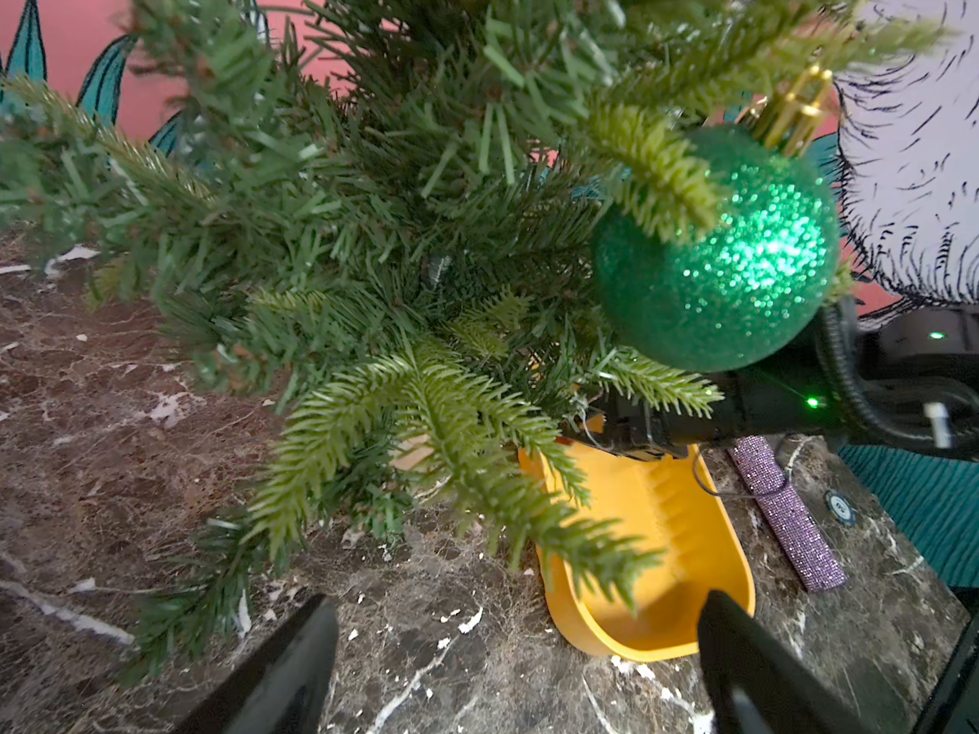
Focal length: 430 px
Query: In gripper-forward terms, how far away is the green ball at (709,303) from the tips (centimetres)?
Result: Depth-wise, along the approach, the green ball at (709,303) lies in front of the fingers by 2.8 cm.
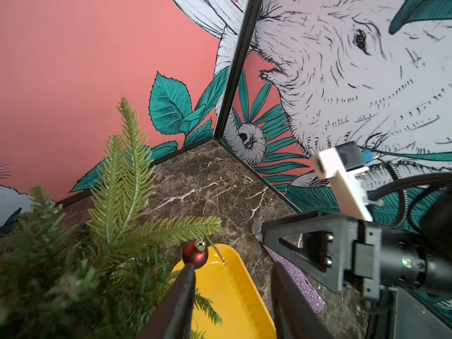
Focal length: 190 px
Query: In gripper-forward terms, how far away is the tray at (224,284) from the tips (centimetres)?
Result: Depth-wise, along the approach, the tray at (224,284) lies in front of the fingers by 21.7 cm.
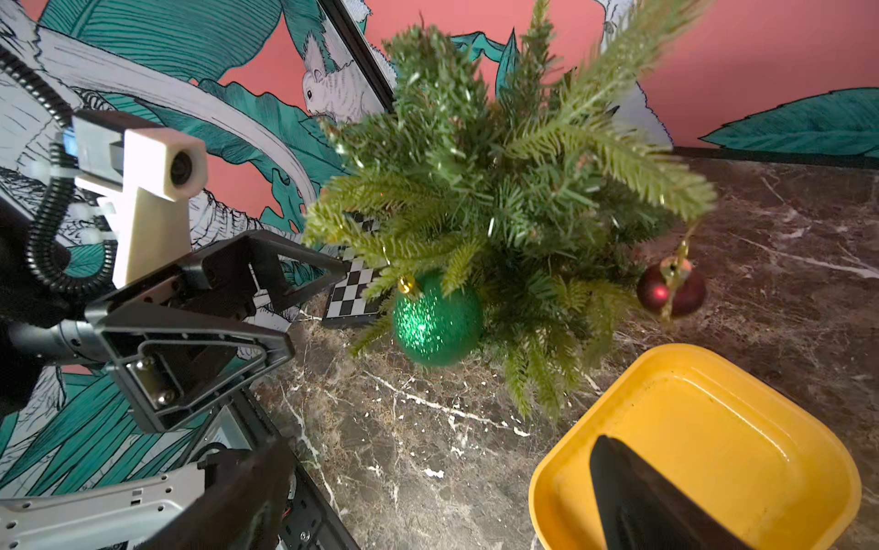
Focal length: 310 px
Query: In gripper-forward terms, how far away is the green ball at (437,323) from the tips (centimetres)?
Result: Depth-wise, along the approach, the green ball at (437,323) lies in front of the fingers by 8.1 cm.
